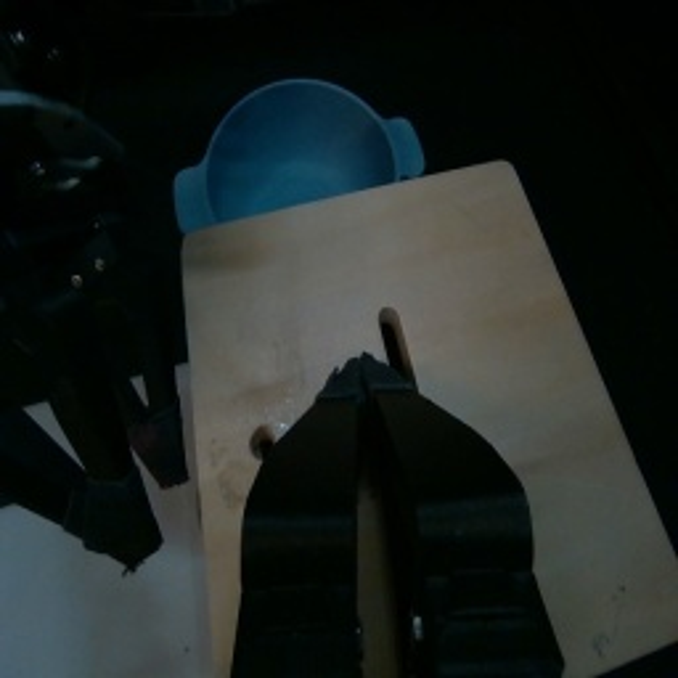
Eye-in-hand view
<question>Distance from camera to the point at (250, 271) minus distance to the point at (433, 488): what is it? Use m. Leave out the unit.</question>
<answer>0.077</answer>
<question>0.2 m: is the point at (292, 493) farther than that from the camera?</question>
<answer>Nope.</answer>
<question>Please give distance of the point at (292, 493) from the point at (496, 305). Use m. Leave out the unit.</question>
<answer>0.107</answer>
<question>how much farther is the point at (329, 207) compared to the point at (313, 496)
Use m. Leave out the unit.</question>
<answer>0.086</answer>
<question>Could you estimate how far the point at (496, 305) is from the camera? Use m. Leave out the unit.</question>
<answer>0.154</answer>
